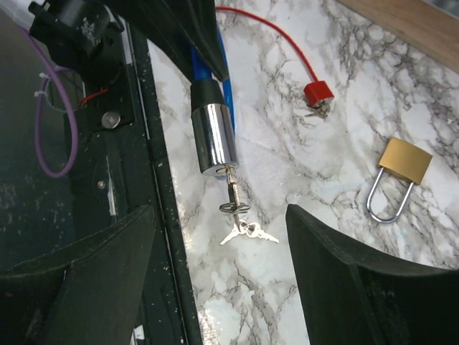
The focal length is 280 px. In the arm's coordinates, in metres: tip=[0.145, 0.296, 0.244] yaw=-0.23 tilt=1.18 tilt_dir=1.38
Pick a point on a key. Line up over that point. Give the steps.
Key: pixel (254, 230)
Where the gripper would land: (241, 242)
Offset right in the picture ~ 0.018 m
Offset up in the picture ~ 0.015 m
Picture right, in the arm's axes = (cos(yaw), sin(yaw)) = (cos(-0.23), sin(-0.23)) = (0.974, -0.228)
Picture up, in the arm's axes = (-sin(yaw), cos(yaw)) = (0.228, 0.974)
Move = offset right * picture right + offset up * picture up = 0.018 * (0.974, -0.228) + 0.015 * (0.228, 0.974) = (0.021, 0.011) m
Goal = tip + move = (0.145, 0.296) + (0.021, 0.011) = (0.166, 0.307) m
Distance to move = sqrt(0.021**2 + 0.011**2) = 0.024 m
Lined up to begin with (within 0.02 m)? 0.024 >= 0.02, so no
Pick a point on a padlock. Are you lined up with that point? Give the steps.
Padlock: pixel (407, 162)
Where the gripper would land: (241, 242)
Offset right in the picture ~ 0.220 m
Offset up in the picture ~ 0.098 m
Picture right, in the arm's axes = (cos(yaw), sin(yaw)) = (cos(-0.23), sin(-0.23)) = (0.974, -0.228)
Picture up, in the arm's axes = (-sin(yaw), cos(yaw)) = (0.228, 0.974)
Move = offset right * picture right + offset up * picture up = 0.220 * (0.974, -0.228) + 0.098 * (0.228, 0.974) = (0.237, 0.045) m
Goal = tip + move = (0.145, 0.296) + (0.237, 0.045) = (0.382, 0.341) m
Distance to move = sqrt(0.237**2 + 0.045**2) = 0.241 m
Lined up (within 0.02 m)? 0.241 >= 0.02, so no
